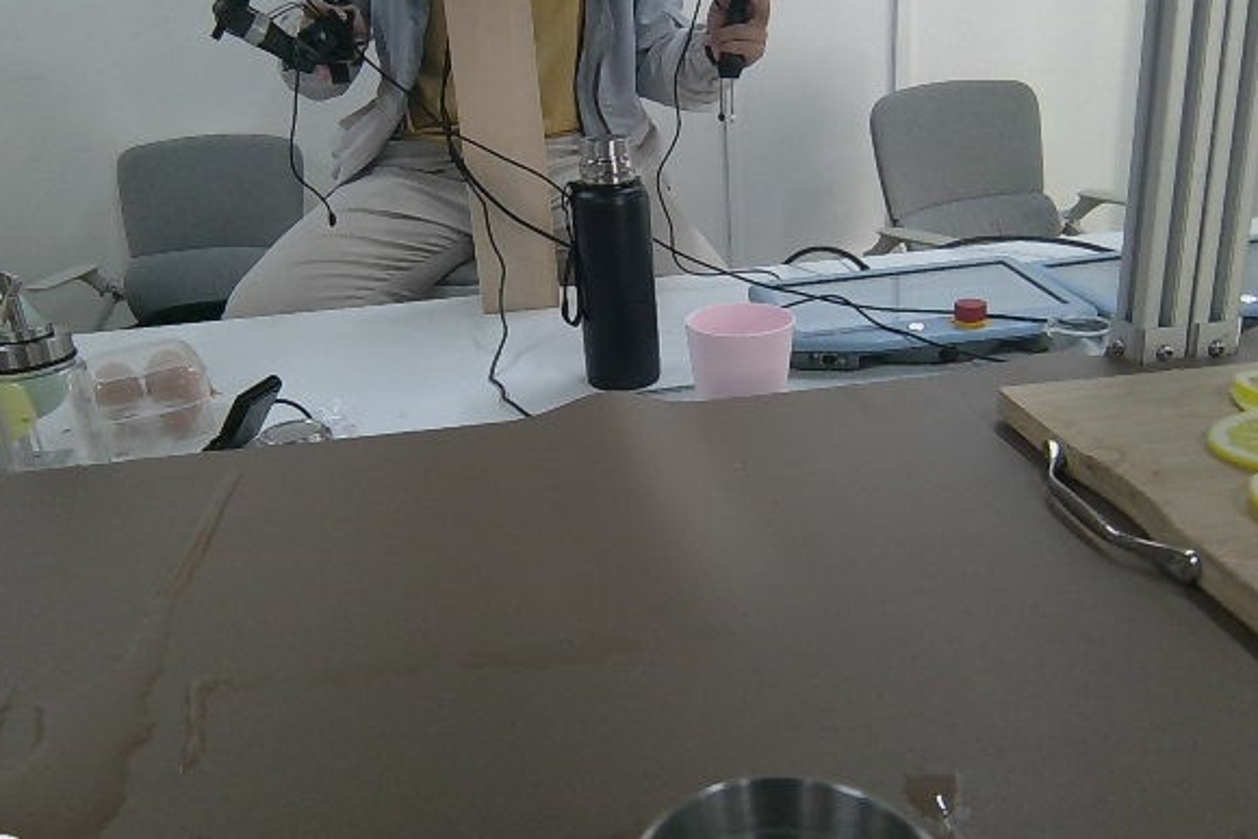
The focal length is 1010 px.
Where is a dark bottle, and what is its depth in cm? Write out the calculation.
Pixel: (614, 269)
Endpoints: (576, 266), (652, 260)
Apparent span = √((652 - 576)² + (266 - 260)²) = 76 px
Actual span ≈ 6.8 cm
Depth = focal length × actual span / apparent span = 1010 × 6.8 / 76 = 90.4 cm
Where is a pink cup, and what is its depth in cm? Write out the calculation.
Pixel: (738, 341)
Endpoints: (688, 351), (790, 351)
Apparent span = 790 - 688 = 102 px
Actual span ≈ 7.0 cm
Depth = focal length × actual span / apparent span = 1010 × 7.0 / 102 = 69.3 cm
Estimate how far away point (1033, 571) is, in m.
0.42
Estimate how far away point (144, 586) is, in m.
0.46
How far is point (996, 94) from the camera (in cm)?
214.6
